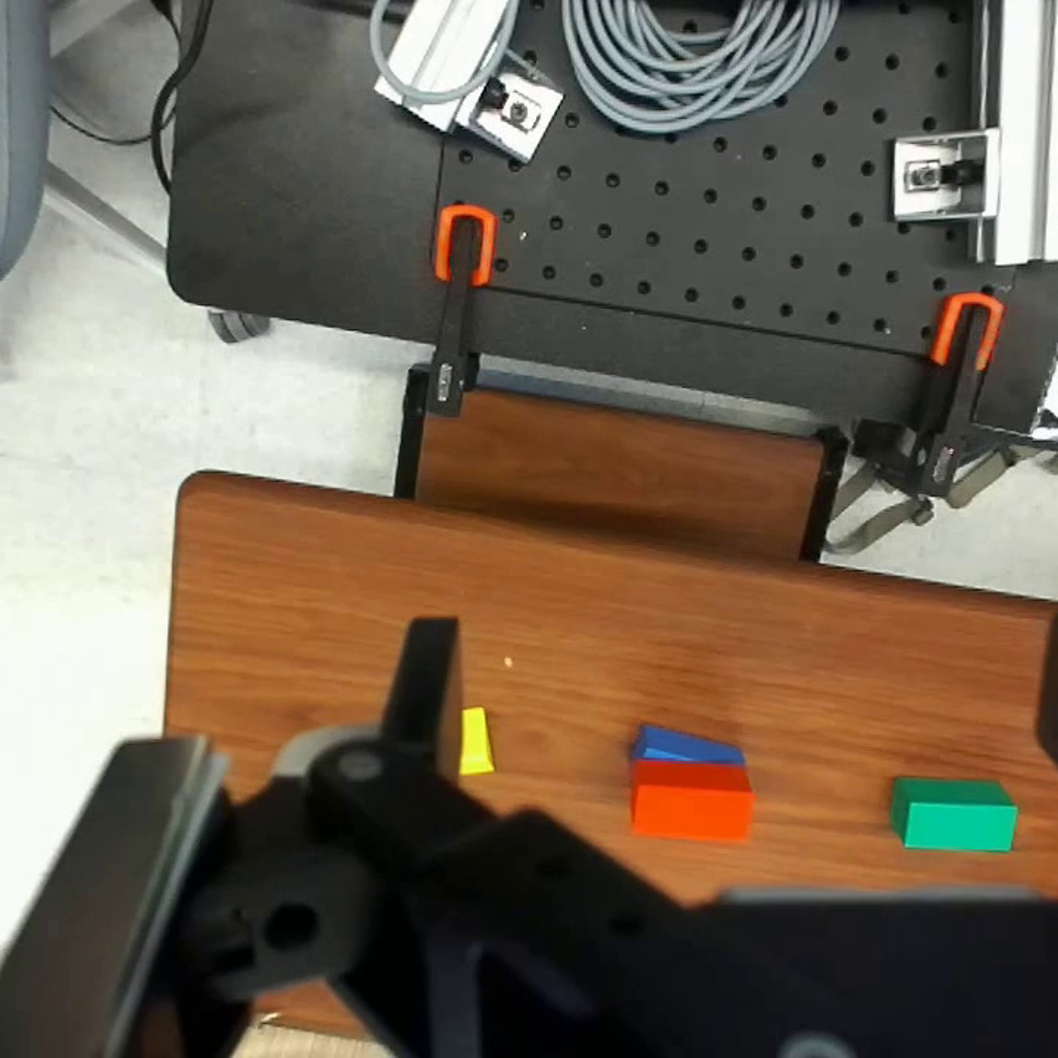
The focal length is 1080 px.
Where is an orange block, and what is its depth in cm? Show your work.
Location: (691, 800)
Endpoints: (632, 797), (752, 804)
Size in the image = √((752 − 632)² + (804 − 797)²) = 120 px
Actual size ≈ 6.5 cm
Depth = focal length × actual size / size in the image = 1080 × 6.5 / 120 = 58.5 cm
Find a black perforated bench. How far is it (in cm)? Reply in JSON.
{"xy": [695, 219], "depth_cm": 55.6}
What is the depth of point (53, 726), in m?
1.480
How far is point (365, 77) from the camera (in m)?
0.559
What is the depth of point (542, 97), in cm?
54.3
